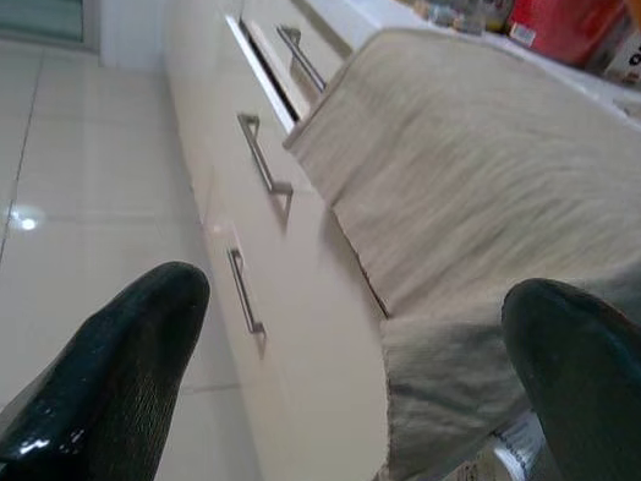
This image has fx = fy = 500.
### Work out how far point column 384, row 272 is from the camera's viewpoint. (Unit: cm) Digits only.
34.6

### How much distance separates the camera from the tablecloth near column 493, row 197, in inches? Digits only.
11.7

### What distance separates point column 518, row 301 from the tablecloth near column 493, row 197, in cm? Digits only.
21.1

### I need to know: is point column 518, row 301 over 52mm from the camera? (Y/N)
Y

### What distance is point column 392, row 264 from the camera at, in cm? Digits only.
34.4

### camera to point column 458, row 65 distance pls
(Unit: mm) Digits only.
415

